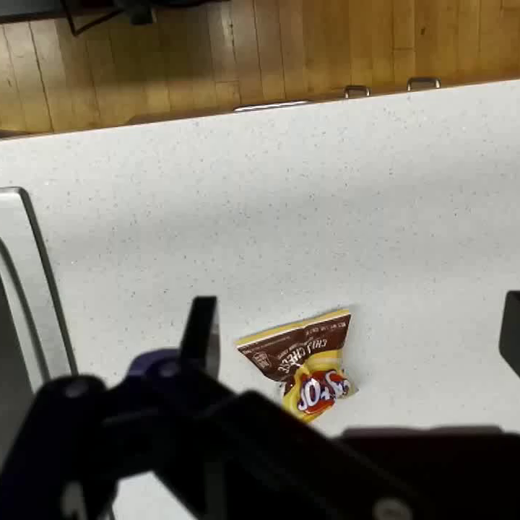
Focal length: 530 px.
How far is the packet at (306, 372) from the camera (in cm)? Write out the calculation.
Actual span ≈ 10.3 cm
Endpoints: (291, 323), (319, 414)
Span in the image = √((319 - 291)² + (414 - 323)²) = 95 px
Distance from the camera = focal length × actual span / span in the image = 530 × 10.3 / 95 = 57.5 cm
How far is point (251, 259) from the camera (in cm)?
55.4
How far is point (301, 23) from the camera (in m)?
1.31
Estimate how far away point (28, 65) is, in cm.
125.3
